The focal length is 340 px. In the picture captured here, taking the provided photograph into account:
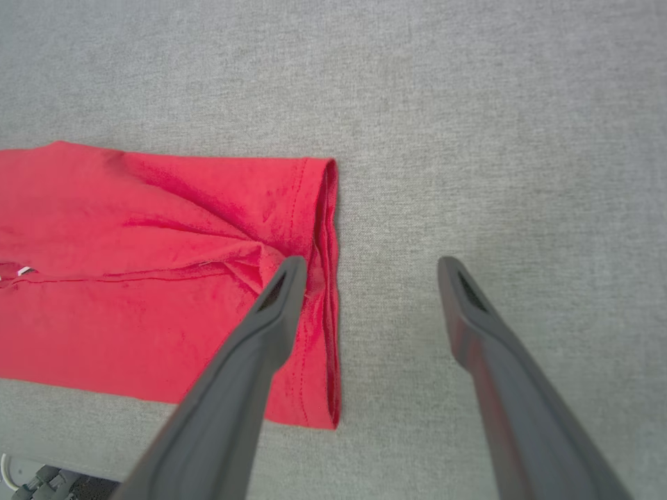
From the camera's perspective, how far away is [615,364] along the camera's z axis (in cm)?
14.0

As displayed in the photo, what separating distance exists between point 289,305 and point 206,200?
12.6 cm

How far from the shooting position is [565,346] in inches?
5.76

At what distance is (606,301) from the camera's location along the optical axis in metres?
0.143

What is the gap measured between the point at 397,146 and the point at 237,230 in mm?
96

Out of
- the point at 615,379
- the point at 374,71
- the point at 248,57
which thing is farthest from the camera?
the point at 248,57

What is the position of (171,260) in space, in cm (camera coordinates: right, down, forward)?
(-8.7, 0.5, 19.3)

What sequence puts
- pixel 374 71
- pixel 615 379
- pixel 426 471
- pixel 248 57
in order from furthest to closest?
pixel 248 57, pixel 374 71, pixel 426 471, pixel 615 379

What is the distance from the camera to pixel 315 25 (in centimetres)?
20.3

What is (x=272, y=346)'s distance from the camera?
8.3cm

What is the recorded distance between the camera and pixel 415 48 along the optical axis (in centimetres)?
18.2

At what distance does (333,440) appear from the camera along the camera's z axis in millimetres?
175

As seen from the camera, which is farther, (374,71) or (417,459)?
(374,71)

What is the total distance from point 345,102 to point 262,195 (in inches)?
2.70

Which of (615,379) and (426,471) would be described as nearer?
(615,379)

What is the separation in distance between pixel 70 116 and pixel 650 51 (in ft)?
1.173

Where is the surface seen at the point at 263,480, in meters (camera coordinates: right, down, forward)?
(-0.037, 0.123, 0.185)

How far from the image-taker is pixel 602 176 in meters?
0.148

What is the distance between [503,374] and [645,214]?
13.9 centimetres

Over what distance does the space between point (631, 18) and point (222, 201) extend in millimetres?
235

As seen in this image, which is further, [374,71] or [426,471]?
[374,71]

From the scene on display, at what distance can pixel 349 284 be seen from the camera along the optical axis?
177 mm

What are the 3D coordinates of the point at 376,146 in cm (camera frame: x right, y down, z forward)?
(2.3, -5.5, 18.0)
